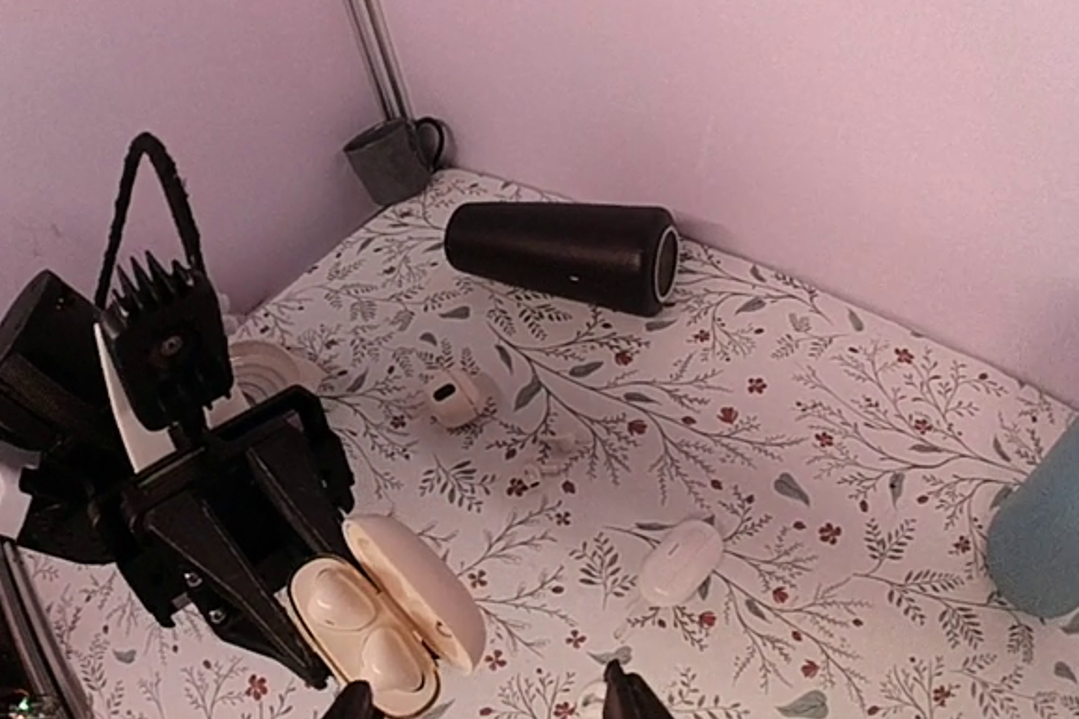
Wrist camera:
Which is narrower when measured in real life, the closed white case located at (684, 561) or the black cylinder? closed white case
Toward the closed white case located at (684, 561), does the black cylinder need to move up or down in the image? down
